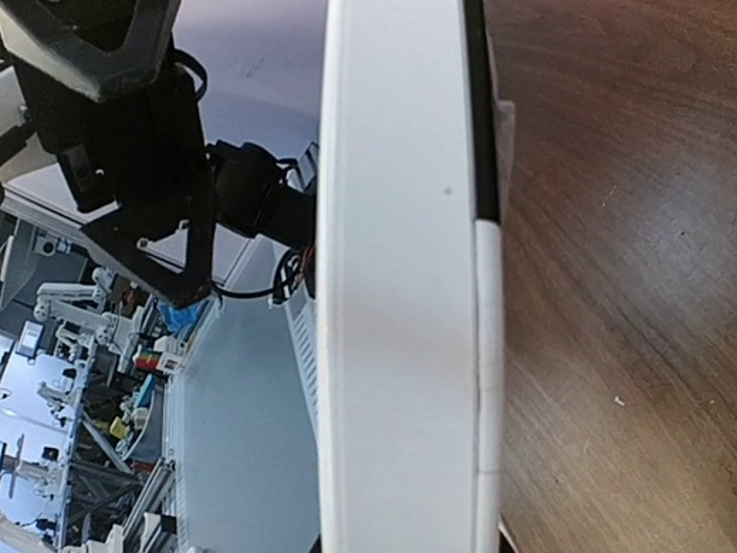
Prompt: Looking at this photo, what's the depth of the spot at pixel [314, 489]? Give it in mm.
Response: Roughly 372 millimetres from the viewpoint.

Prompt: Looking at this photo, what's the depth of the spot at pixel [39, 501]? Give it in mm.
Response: It's roughly 2561 millimetres from the lens.

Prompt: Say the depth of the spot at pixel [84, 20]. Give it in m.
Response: 0.114 metres, roughly.

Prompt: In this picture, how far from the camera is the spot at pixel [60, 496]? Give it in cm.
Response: I'd estimate 263.8 centimetres.

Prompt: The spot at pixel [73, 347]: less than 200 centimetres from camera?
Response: No

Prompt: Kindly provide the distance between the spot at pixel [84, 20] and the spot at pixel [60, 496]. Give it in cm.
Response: About 362.6 centimetres, straight-line.

